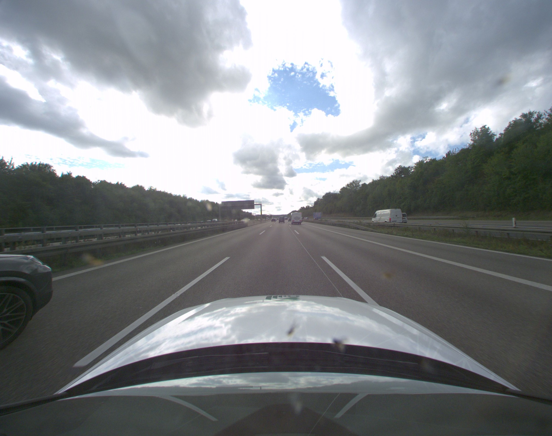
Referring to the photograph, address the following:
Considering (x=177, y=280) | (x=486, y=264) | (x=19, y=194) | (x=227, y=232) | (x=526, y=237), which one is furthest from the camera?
(x=19, y=194)

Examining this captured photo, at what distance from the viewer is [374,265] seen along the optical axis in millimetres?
6475

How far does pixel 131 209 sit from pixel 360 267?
83.1 meters

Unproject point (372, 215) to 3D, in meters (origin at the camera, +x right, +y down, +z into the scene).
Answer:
(31.12, -0.57, 69.60)

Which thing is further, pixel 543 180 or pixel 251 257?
pixel 543 180

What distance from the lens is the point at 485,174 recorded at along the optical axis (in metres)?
39.4

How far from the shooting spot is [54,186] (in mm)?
50720

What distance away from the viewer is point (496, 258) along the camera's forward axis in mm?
7197

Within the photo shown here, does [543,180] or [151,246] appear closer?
[151,246]

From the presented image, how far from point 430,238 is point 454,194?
3816cm

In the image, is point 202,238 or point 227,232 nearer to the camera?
point 202,238

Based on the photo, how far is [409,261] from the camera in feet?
22.9

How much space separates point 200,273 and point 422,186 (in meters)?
60.1

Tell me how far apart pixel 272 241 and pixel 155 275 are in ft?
27.8

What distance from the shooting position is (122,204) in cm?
6499

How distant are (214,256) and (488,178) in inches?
2019

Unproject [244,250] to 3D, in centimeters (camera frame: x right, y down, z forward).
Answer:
(-171, 160, 1004)

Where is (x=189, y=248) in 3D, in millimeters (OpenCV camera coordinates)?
(-4830, 1657, 10991)

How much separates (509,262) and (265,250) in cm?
859

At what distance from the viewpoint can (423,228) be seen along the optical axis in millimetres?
19853

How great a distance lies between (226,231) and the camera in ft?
85.1

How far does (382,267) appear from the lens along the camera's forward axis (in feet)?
20.1

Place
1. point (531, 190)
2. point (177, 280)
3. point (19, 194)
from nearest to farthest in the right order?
1. point (177, 280)
2. point (531, 190)
3. point (19, 194)
